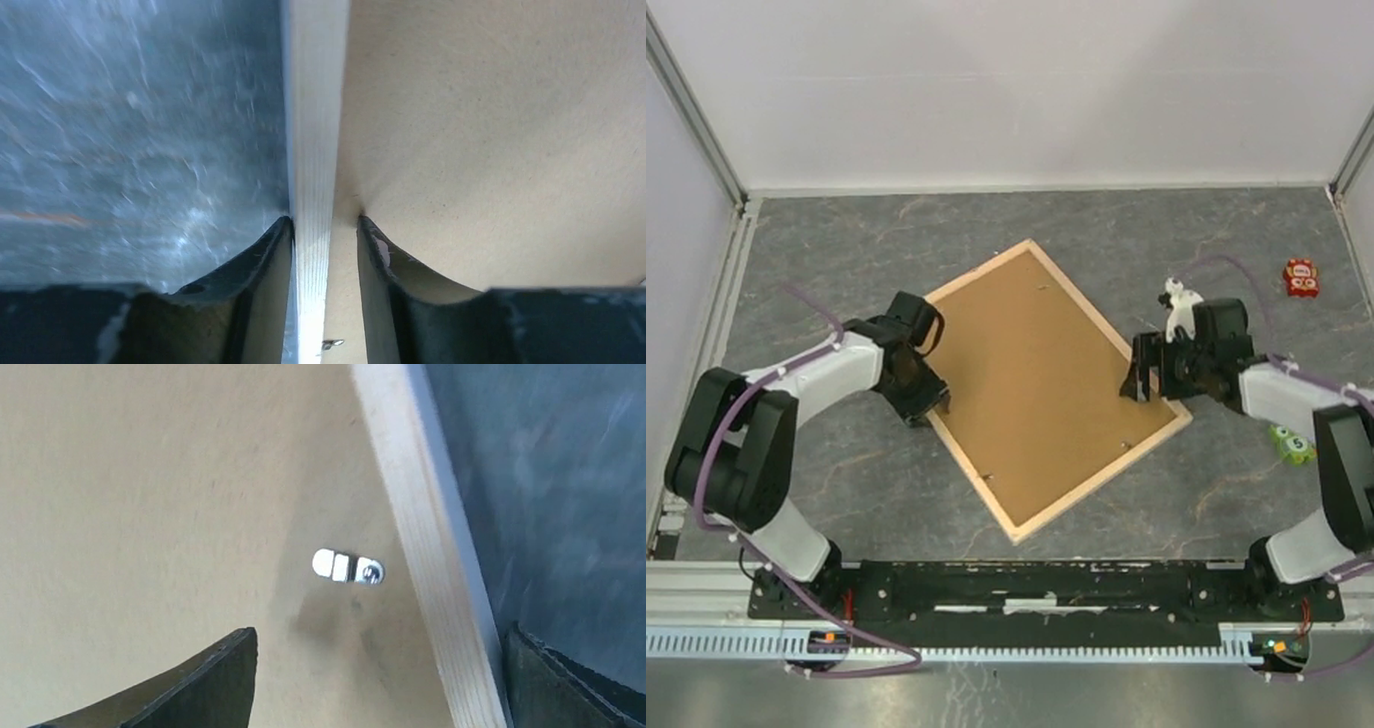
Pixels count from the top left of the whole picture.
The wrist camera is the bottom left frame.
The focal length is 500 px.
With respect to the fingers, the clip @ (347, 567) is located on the left.
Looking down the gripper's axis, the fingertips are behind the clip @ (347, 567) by 0.03 meters.
